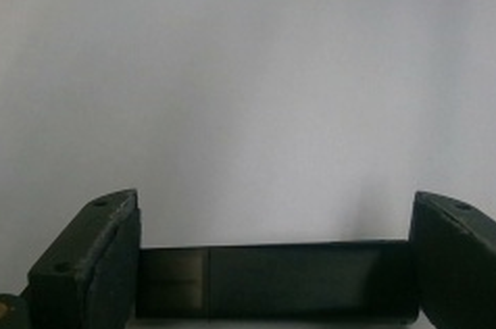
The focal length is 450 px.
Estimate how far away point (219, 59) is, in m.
0.136
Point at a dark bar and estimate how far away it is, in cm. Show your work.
Location: (344, 282)
Edges: (138, 282), (413, 282)
Span in pixels = 413 - 138 = 275 px
True span ≈ 5.2 cm
Depth = focal length · true span / span in pixels = 450 · 5.2 / 275 = 8.5 cm
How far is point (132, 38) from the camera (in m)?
0.139
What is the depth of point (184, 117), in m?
0.128
